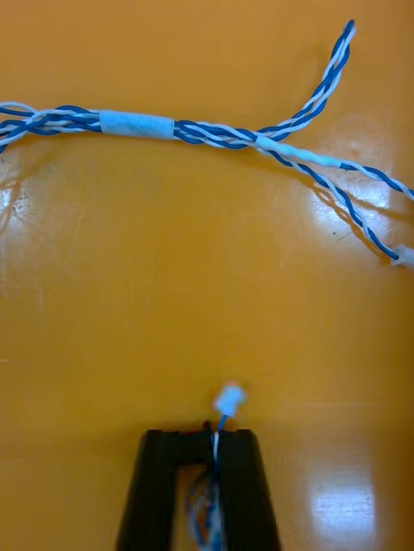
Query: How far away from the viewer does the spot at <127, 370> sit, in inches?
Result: About 4.0 inches.
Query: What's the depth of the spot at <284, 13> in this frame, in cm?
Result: The depth is 9.4 centimetres.
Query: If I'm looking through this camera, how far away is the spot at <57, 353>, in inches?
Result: Approximately 3.9 inches.
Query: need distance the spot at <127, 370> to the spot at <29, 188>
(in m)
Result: roughly 0.060 metres
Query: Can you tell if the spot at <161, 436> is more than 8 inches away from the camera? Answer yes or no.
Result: no
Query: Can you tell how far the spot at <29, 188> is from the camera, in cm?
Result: The spot at <29, 188> sits about 9.5 centimetres away.
